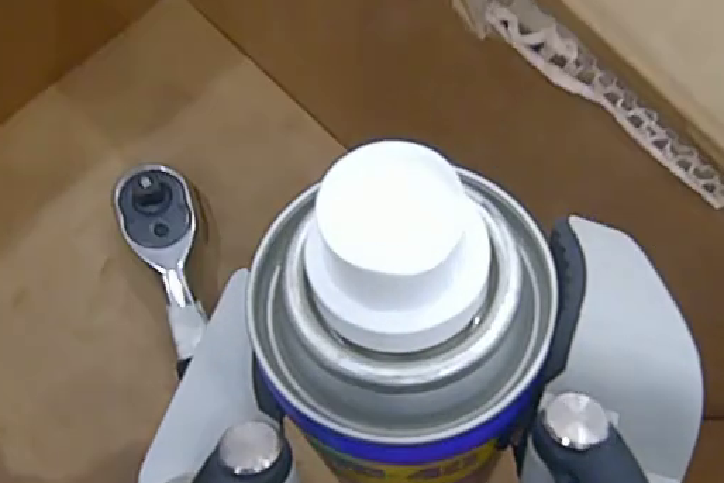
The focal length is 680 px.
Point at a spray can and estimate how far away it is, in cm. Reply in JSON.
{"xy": [400, 293], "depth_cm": 7.9}
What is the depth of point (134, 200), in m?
0.261
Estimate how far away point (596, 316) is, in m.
0.092
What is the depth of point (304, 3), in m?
0.225
